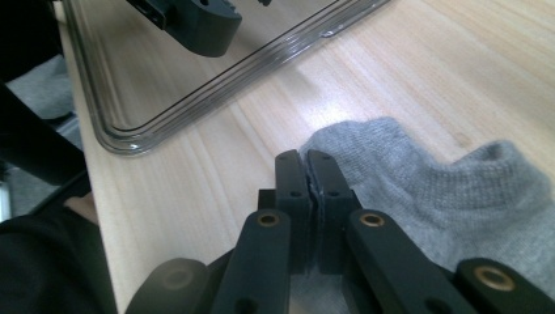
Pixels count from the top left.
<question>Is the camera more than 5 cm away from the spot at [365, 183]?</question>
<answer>Yep</answer>
